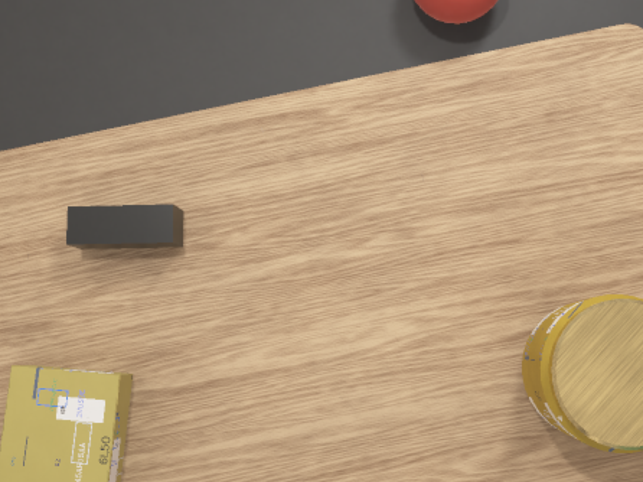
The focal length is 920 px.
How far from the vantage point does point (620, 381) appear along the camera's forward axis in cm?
50.1

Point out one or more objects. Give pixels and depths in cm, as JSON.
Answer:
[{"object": "block", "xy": [124, 227], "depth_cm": 61.6}, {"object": "box", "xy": [64, 439], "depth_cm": 60.3}]

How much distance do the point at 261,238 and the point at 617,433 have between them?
0.27 m

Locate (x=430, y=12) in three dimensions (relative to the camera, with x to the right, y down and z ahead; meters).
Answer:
(0.073, -0.154, 0.614)

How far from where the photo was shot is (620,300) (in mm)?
507

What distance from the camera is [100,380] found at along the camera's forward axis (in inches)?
23.83

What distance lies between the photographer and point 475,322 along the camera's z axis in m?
0.62

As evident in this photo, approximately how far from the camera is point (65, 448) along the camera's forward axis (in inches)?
23.71

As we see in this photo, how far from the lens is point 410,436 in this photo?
2.012ft

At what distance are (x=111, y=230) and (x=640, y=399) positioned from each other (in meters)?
0.34

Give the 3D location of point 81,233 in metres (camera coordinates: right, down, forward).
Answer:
(-0.159, -0.006, 0.618)

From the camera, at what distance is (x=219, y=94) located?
2.140 ft

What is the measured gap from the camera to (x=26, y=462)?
1.979ft
